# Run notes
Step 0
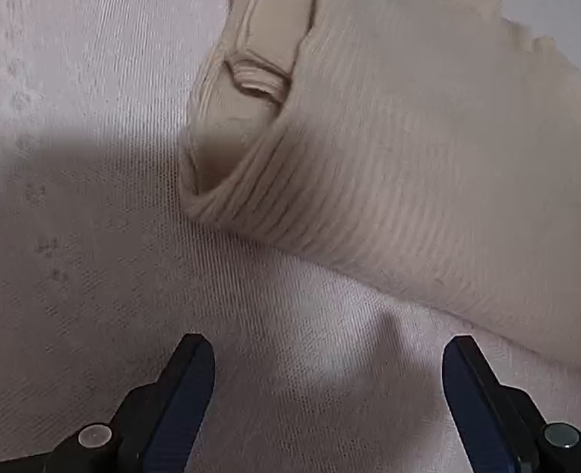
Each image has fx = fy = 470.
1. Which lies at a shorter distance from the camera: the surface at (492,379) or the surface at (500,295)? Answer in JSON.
{"result": "surface at (492,379)"}
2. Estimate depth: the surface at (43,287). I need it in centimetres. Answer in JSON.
{"result_cm": 11.4}
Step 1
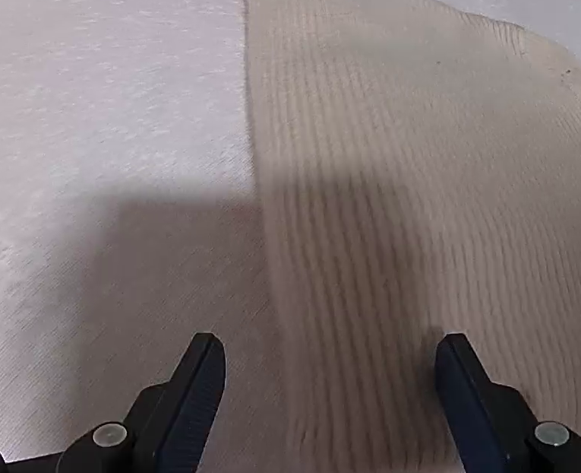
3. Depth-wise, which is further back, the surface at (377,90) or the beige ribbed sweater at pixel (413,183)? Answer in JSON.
{"result": "surface at (377,90)"}
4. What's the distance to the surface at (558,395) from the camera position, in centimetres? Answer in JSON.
{"result_cm": 13.6}
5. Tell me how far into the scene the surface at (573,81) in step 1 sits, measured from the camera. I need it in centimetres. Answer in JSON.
{"result_cm": 23.8}
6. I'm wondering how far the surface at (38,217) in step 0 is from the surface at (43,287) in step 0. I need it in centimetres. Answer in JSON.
{"result_cm": 2.1}
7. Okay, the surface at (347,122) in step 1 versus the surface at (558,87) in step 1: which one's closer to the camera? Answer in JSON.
{"result": "surface at (347,122) in step 1"}
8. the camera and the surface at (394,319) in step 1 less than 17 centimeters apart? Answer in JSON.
{"result": true}
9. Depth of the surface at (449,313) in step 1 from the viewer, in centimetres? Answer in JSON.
{"result_cm": 13.9}
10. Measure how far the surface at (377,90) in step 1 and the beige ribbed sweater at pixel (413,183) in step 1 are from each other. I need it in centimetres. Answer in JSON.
{"result_cm": 4.9}
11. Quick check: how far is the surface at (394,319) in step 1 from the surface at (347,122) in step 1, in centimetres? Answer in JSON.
{"result_cm": 7.7}
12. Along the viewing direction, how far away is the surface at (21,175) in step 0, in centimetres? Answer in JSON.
{"result_cm": 12.2}
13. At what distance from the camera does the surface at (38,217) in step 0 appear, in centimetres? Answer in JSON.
{"result_cm": 12.0}
